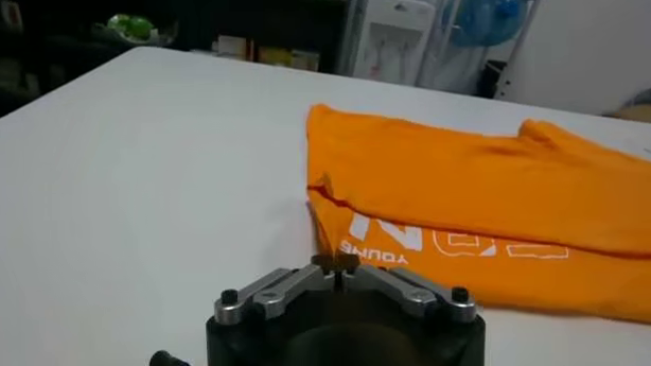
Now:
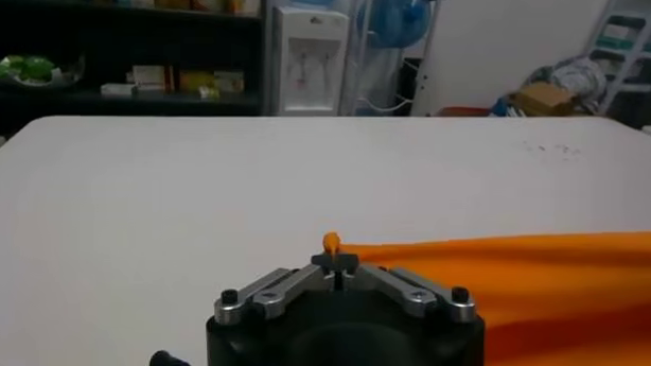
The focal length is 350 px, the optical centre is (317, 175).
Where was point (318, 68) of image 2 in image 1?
[395, 57]
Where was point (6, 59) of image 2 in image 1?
[115, 17]
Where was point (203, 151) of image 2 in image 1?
[279, 93]
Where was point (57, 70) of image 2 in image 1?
[155, 31]
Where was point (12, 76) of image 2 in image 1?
[118, 32]
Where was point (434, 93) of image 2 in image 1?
[514, 102]
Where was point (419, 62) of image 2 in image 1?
[503, 65]
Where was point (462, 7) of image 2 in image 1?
[564, 12]
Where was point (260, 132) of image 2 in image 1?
[335, 87]
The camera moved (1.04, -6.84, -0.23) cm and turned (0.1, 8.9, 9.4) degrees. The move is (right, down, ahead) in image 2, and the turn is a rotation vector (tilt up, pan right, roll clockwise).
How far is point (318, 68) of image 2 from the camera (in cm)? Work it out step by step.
Same point in image 1: (395, 57)
Lens distortion: small
Corrected for the turn = (395, 57) rotated by (-0.1, -8.9, -9.4) degrees = (320, 53)
Parallax in y = 53 - 68 = -15 px
Pixels from centre = 53 - 175 = -122 px
Depth = (focal length × move down - pixels from centre × move ahead) / parallax = (350 × (-6.84) - (-122) × (-0.23)) / (-15) = (-2394 - 28.06) / (-15) = -2422.06 / (-15) = 161.5 cm
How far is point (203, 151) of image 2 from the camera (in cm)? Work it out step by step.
Same point in image 1: (279, 93)
Lens distortion: small
Corrected for the turn = (279, 93) rotated by (-0.1, -8.9, -9.4) degrees = (209, 103)
Parallax in y = 103 - 151 = -48 px
Pixels from centre = 103 - 175 = -72 px
Depth = (focal length × move down - pixels from centre × move ahead) / parallax = (350 × (-6.84) - (-72) × (-0.23)) / (-48) = (-2394 - 16.56) / (-48) = -2410.56 / (-48) = 50.2 cm
